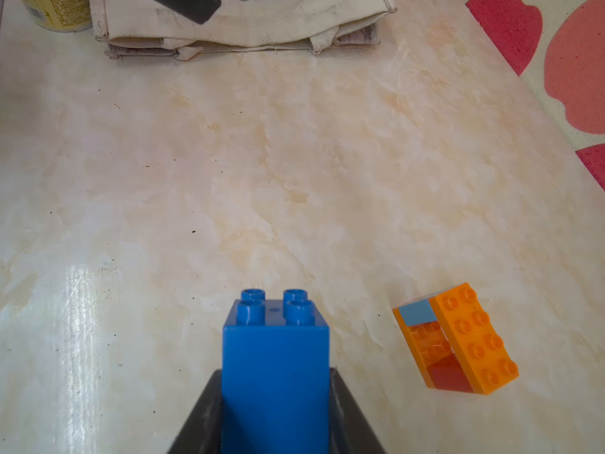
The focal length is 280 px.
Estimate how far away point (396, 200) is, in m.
0.31
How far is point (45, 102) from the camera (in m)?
0.27
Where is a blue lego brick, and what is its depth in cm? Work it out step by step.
Location: (276, 349)
Edge pixels: (221, 378), (329, 379)
Size in pixels = √((329 - 221)² + (379 - 378)²) = 108 px
Physical size ≈ 3.0 cm
Depth = focal length × physical size / size in pixels = 280 × 3.0 / 108 = 7.8 cm
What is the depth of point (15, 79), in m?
0.28
